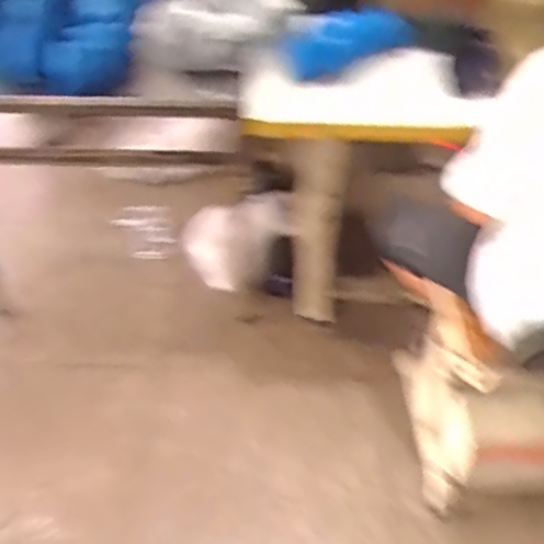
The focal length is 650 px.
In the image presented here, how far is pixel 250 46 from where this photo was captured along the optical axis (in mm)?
1551

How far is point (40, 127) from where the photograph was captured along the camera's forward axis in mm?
2173

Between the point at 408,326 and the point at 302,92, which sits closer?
the point at 302,92

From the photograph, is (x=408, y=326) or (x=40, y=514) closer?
(x=40, y=514)

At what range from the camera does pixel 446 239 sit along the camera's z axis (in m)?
1.37

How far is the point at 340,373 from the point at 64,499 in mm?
791

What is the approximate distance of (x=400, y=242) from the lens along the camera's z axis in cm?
144.3

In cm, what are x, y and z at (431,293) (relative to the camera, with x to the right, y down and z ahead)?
(35.5, 4.7, 146.4)

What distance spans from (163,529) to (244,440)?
283mm

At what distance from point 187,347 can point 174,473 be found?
38.5cm

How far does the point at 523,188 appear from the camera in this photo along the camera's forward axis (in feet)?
3.86

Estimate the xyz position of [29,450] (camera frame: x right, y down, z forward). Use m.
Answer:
(-0.637, 0.466, 1.736)

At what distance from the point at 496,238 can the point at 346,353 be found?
74.9cm

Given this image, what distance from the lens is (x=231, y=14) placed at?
4.927ft

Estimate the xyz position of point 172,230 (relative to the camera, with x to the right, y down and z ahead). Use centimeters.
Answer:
(-37.0, -15.4, 243.2)

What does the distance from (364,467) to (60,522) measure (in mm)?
751

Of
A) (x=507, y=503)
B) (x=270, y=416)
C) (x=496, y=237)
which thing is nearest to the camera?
(x=496, y=237)

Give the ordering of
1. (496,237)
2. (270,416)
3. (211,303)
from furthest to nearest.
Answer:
(211,303), (270,416), (496,237)

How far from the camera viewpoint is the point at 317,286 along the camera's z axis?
1.94 meters

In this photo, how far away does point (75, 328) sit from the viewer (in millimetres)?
1978

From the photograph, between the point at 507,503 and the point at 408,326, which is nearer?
the point at 507,503

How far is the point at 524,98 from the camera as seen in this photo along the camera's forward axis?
110.8cm

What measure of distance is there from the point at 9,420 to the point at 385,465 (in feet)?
3.31
